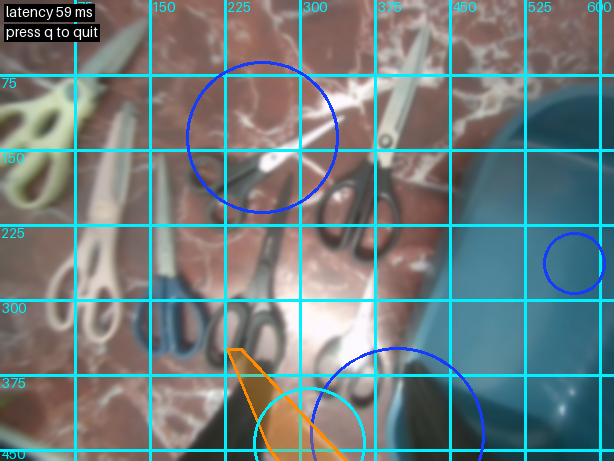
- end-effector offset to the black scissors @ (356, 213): right 2 cm, up 0 cm and forward 13 cm
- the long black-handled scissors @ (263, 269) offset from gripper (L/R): left 6 cm
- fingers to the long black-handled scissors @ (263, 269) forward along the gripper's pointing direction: 12 cm
